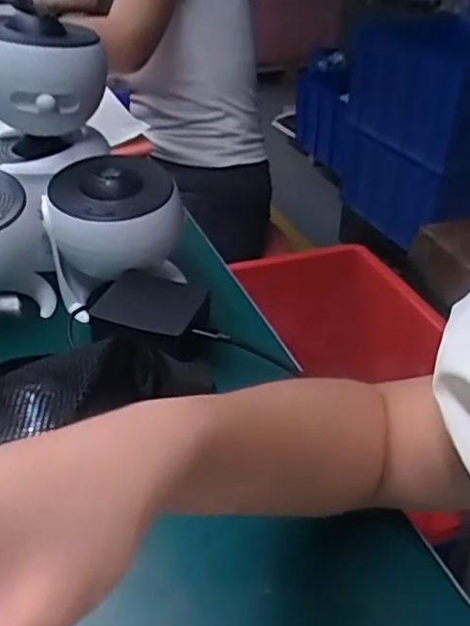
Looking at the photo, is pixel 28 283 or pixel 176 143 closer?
pixel 28 283

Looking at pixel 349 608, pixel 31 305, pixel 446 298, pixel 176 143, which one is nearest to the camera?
pixel 349 608

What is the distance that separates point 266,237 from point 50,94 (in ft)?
2.819

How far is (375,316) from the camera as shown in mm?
1077

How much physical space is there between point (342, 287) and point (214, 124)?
373mm

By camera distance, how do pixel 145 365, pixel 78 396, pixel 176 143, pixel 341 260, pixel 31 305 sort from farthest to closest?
pixel 176 143, pixel 341 260, pixel 31 305, pixel 145 365, pixel 78 396

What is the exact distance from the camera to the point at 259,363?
0.475 m

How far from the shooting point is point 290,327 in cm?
108.1

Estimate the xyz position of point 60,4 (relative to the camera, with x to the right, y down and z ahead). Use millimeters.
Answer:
(-631, -1120, 2345)

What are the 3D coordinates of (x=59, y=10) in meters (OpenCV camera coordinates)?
(-0.643, -1.111, 2.375)

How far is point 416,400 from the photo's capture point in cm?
33.4

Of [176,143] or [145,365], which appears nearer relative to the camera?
[145,365]

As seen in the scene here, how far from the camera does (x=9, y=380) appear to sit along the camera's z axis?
40.2 cm

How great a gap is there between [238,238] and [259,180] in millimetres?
145

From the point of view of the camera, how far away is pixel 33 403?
38.6 centimetres

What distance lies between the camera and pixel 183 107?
1117 mm

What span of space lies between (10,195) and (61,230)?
65mm

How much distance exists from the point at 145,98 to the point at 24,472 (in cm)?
106.6

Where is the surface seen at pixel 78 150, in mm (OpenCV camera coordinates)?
(-143, -149, 584)

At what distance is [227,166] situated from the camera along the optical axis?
115.4cm

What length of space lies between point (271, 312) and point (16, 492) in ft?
2.974

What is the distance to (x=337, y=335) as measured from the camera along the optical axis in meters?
1.101

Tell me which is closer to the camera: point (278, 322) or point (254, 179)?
point (278, 322)
